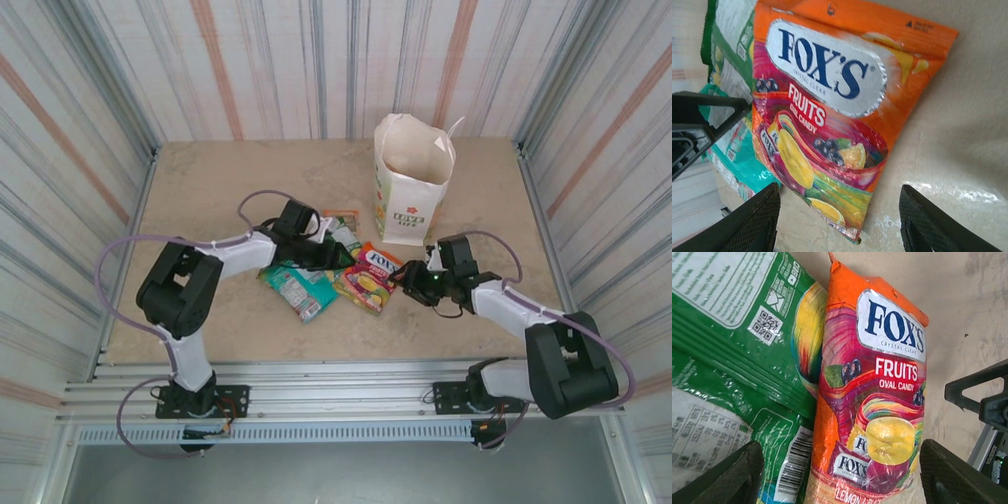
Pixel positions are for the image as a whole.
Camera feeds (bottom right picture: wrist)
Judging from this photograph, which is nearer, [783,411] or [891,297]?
[783,411]

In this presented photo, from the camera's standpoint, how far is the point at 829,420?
114mm

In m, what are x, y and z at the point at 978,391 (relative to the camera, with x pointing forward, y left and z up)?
(0.356, -0.207, -0.021)

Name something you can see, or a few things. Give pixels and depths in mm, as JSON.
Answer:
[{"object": "green packet", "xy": [724, 292], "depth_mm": 83}]

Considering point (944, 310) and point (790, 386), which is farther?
point (944, 310)

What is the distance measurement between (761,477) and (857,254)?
0.514ft

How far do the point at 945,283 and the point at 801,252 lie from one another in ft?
0.652

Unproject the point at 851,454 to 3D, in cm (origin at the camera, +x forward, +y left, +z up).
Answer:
(13.0, -0.7, -4.1)

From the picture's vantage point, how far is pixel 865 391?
0.453 feet

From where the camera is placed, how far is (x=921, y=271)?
0.233 metres

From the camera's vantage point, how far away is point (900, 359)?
161mm

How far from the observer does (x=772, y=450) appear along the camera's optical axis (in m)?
0.109

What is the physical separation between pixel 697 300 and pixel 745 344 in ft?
0.071

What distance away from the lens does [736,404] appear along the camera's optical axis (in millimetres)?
93

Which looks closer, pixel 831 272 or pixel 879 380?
pixel 831 272

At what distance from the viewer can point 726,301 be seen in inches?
3.28

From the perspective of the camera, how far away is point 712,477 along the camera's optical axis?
0.068 m

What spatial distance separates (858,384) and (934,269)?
19.2 centimetres
